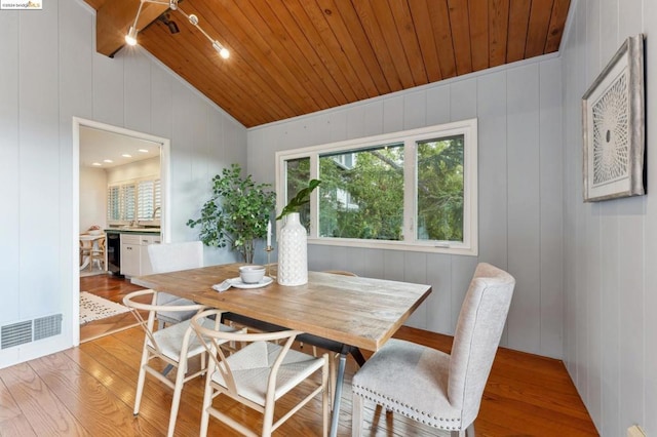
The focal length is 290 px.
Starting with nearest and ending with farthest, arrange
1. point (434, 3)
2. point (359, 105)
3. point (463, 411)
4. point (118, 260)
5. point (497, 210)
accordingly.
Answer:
point (463, 411) < point (434, 3) < point (497, 210) < point (359, 105) < point (118, 260)

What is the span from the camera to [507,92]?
2.43 meters

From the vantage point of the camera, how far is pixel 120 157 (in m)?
5.95

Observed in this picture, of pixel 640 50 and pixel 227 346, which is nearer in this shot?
pixel 640 50

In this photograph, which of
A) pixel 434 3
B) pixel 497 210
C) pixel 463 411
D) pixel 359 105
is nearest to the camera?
pixel 463 411

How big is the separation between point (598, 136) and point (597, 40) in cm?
50

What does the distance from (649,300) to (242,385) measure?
1539mm

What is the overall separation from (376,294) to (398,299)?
0.13 metres

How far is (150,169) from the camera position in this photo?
593cm

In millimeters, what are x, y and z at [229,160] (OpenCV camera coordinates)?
(-1345, -787, 3967)

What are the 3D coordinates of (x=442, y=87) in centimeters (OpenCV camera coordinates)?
(105, -120, 269)

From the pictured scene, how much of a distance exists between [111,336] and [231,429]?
6.16 ft

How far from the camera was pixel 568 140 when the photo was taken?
2.05m

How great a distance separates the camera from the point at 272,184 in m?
3.91

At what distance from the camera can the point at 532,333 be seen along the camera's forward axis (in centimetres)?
237

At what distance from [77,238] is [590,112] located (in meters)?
3.84

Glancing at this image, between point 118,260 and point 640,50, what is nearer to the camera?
point 640,50

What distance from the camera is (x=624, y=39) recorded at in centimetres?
121

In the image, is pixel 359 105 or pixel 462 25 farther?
pixel 359 105

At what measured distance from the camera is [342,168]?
3.40 metres

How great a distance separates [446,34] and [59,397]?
11.9 feet

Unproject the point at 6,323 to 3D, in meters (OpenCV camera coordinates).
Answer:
(-2.44, 0.80, 2.21)

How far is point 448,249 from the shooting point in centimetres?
267
